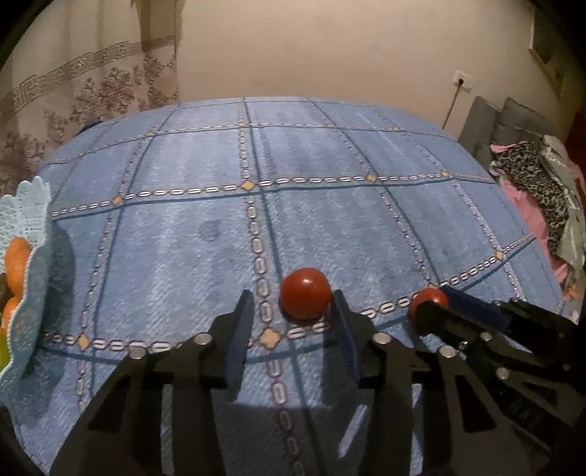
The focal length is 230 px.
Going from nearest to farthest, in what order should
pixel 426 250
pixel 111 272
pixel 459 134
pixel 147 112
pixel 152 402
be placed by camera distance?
pixel 152 402
pixel 111 272
pixel 426 250
pixel 147 112
pixel 459 134

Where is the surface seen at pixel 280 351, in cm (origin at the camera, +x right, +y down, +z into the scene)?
(-0.6, 6.2, 11.5)

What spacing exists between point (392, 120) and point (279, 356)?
423 millimetres

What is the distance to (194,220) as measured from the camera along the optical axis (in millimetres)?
163

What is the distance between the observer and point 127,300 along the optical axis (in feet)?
0.38

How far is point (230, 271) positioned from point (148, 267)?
0.06 metres

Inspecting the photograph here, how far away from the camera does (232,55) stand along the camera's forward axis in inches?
27.47

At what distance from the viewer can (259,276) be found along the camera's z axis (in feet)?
0.47

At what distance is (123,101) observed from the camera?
40.3 cm

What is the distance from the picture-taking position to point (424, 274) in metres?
0.16

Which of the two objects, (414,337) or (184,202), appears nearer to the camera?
(414,337)

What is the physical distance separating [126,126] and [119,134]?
0.04 m

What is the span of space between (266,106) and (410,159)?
24.5cm

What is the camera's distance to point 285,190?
195mm

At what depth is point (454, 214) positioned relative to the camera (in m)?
0.20

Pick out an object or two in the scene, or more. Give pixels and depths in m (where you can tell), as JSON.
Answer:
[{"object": "light blue lacy basket", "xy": [29, 219]}, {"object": "cable", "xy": [461, 80]}, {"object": "blue checked tablecloth", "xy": [183, 238], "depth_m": 0.151}]

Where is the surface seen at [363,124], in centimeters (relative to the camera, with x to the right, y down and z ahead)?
(11.9, -19.0, 32.0)

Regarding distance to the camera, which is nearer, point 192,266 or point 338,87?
point 192,266
